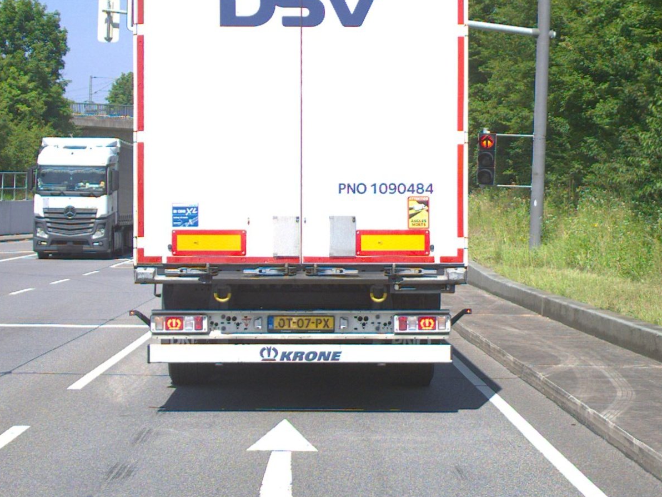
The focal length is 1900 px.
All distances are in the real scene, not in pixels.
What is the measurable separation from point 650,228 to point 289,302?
18.5m

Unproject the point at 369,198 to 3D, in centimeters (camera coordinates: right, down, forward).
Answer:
(29, -38, 1445)

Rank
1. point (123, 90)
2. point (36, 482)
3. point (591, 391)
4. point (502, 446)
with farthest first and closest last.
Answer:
point (591, 391)
point (123, 90)
point (502, 446)
point (36, 482)

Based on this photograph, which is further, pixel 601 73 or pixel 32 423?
pixel 601 73

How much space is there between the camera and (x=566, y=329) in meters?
25.5

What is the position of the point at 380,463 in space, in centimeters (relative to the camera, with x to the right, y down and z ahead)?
(32, 138, 1229)

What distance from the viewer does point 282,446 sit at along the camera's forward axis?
13125mm

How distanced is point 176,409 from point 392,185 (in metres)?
2.55

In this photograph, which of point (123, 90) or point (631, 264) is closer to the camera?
point (123, 90)

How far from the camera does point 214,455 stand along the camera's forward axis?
41.6 ft

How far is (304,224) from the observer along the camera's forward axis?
48.4 ft

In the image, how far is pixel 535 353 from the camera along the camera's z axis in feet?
68.9

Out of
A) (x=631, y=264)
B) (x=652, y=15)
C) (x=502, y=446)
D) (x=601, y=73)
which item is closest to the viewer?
(x=502, y=446)

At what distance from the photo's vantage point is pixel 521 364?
20154 mm

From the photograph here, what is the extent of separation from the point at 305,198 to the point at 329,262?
58 centimetres

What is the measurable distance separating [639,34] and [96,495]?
31366mm

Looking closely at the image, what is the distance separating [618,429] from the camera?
44.4ft

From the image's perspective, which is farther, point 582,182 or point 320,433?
point 582,182

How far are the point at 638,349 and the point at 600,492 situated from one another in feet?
34.3

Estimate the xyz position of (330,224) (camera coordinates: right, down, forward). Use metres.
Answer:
(-0.01, -0.19, 14.72)

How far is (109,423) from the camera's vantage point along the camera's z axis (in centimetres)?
1452

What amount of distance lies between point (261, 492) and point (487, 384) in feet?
24.9

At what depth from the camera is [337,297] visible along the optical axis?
17.8 m
